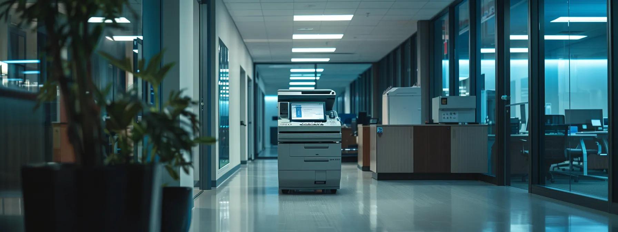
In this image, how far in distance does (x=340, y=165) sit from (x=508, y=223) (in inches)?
88.9

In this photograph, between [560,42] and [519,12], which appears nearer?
[560,42]

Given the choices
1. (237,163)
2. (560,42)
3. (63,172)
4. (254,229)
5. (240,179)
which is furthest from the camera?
(237,163)

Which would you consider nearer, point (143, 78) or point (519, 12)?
point (143, 78)

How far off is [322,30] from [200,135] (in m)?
4.66

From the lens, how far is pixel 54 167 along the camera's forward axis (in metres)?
1.88

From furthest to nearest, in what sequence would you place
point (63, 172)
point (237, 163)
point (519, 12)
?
point (237, 163), point (519, 12), point (63, 172)

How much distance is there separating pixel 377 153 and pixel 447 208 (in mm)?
2822

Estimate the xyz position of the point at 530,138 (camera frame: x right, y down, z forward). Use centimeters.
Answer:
(258, 26, 595)

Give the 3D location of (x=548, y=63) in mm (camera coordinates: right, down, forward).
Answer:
(2732, -596, 5812)

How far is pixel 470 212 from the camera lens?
461 cm

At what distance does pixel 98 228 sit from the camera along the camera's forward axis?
1.90 meters

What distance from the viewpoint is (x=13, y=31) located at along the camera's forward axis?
2352 mm

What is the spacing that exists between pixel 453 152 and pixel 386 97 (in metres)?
1.52

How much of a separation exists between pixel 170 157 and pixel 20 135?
86 cm

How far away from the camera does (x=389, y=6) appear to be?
8109 millimetres

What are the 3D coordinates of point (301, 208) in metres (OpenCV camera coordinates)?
(-0.07, 0.89, 4.91)

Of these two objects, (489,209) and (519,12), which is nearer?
(489,209)

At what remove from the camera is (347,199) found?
556 centimetres

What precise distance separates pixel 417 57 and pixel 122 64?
8370mm

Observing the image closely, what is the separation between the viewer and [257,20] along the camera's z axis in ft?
29.9

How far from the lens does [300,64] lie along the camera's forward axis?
1485 centimetres

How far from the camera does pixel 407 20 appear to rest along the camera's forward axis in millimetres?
9250
